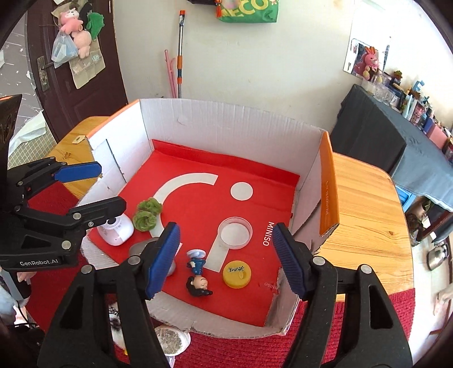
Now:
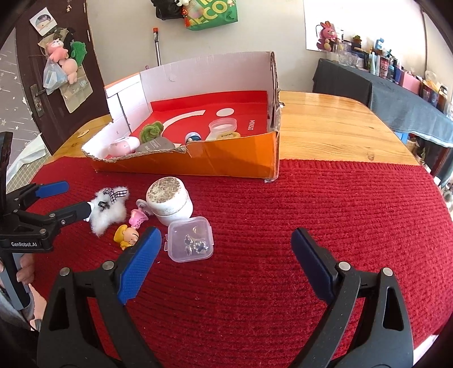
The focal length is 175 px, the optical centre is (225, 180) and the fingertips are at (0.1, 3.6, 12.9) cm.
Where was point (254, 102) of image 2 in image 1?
[280, 182]
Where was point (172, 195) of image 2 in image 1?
[175, 351]
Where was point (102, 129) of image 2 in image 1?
[89, 189]
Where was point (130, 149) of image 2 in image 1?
[122, 241]
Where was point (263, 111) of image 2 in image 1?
[287, 206]
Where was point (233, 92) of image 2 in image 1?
[258, 163]
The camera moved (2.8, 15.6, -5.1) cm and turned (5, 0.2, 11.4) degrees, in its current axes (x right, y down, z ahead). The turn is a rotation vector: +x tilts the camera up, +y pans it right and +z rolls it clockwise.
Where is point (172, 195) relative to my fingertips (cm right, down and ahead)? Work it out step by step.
Same point in image 1: (175, 351)
Lens distortion: too large to triangulate
Depth ~ 13.2 cm
Right of the camera = (x - centre x) * depth / focal length = (172 - 225) * 13.2 / 175 = -4.0 cm
Down from the camera = (y - centre y) * depth / focal length = (195 - 180) * 13.2 / 175 = 1.1 cm
Offset = (right, down, depth) - fingertips = (-4.0, 1.1, 13.2) - (0.1, 3.6, 12.9) = (-4.1, -2.5, 0.3) cm
Would the fingertips close on that exact spot? no
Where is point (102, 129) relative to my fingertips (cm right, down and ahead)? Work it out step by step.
Same point in image 1: (89, 189)
Lens distortion: too large to triangulate
Depth ~ 23.8 cm
Right of the camera ~ -21.0 cm
Down from the camera ~ -8.8 cm
Offset = (right, down, depth) - fingertips = (-21.0, -8.8, 23.8) - (0.1, 3.6, 12.9) = (-21.1, -12.4, 10.9) cm
Would the fingertips close on that exact spot? no
